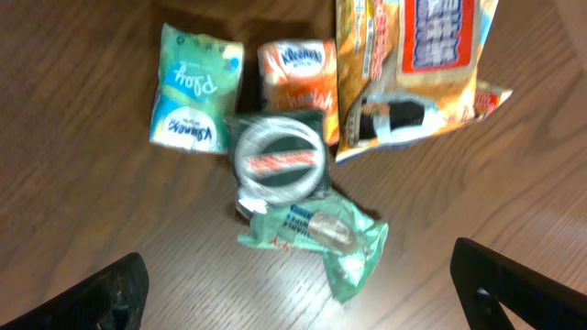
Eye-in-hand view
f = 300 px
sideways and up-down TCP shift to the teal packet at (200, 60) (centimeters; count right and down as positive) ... [-5.7, -5.3]
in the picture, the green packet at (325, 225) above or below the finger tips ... above
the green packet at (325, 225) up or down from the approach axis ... down
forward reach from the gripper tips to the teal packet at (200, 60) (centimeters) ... 12.3
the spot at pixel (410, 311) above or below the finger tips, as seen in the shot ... below
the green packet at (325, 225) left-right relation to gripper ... right
